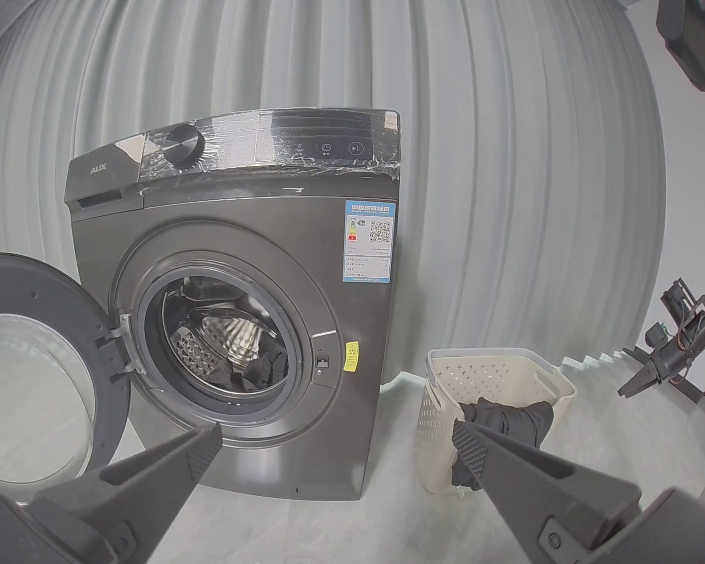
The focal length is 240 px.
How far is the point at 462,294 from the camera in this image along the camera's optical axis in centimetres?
101.1

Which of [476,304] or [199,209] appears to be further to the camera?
[476,304]

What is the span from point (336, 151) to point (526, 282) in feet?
3.447

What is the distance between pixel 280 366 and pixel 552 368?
2.630 ft

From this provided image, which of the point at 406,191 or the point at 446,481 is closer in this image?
the point at 446,481

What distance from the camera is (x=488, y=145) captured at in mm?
825

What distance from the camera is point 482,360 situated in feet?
2.223

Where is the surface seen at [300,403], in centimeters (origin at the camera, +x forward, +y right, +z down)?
(39.9, -9.2, 21.9)

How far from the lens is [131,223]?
295 mm

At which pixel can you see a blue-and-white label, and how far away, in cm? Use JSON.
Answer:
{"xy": [371, 240], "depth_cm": 33.0}

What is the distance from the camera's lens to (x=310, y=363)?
1.260ft

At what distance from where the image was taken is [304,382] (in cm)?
39.2

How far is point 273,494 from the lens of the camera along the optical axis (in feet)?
1.549

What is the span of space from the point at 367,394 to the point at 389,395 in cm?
64.7

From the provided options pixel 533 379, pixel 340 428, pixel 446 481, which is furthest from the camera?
pixel 533 379

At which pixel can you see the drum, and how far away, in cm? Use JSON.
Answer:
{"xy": [228, 343], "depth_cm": 66.8}

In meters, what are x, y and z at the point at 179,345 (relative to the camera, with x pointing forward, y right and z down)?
(0.468, -0.397, 0.141)

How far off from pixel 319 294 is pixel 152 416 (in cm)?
48.9

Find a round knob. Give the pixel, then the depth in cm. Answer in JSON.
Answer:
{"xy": [185, 143], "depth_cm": 26.2}

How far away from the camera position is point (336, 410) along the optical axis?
402 mm
